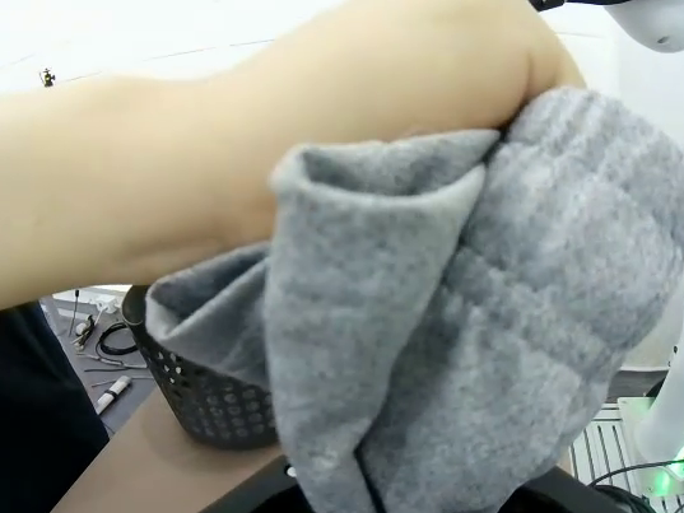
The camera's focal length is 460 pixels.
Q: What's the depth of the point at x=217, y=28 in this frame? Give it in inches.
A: 61.3 in.
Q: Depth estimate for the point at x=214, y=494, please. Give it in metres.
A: Somewhere near 0.461 m.
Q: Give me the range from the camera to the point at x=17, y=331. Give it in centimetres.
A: The point at x=17, y=331 sits about 42.9 cm away.
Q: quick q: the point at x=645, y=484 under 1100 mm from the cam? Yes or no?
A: yes
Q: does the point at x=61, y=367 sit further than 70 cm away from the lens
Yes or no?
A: no
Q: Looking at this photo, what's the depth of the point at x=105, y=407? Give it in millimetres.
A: Estimated at 1719 mm.
